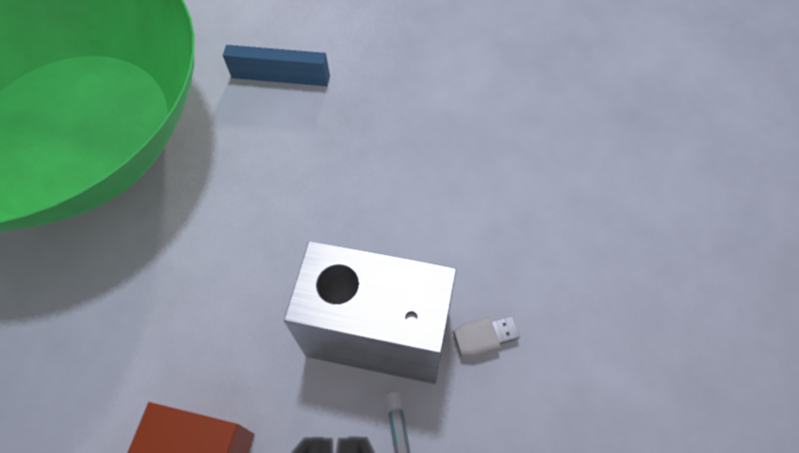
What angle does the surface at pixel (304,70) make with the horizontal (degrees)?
90°
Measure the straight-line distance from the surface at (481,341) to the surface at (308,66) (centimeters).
20.6 cm
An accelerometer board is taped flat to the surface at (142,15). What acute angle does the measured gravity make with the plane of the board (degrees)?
32°
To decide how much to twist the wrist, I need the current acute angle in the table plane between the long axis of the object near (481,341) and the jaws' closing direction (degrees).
15°
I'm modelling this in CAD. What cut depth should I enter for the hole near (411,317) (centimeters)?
0.5 cm
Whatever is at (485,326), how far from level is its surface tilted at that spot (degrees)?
2°
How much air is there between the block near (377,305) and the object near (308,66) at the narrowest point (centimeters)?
14.4 cm
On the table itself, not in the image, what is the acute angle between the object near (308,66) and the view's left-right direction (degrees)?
7°
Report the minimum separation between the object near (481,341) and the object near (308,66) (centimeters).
18.7 cm
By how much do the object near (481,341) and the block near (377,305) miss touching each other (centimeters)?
0.4 cm
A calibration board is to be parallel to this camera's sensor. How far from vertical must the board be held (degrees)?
63°
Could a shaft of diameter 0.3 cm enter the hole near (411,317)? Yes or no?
Yes
